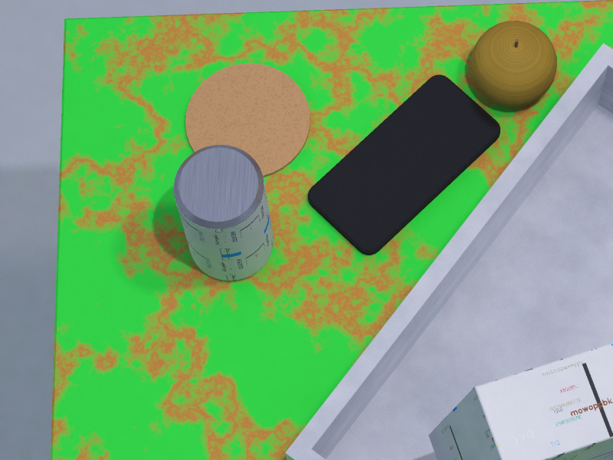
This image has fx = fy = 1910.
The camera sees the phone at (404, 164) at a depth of 1.50 metres.
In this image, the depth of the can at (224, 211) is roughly 1.37 metres.
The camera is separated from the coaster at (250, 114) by 1.53 metres.
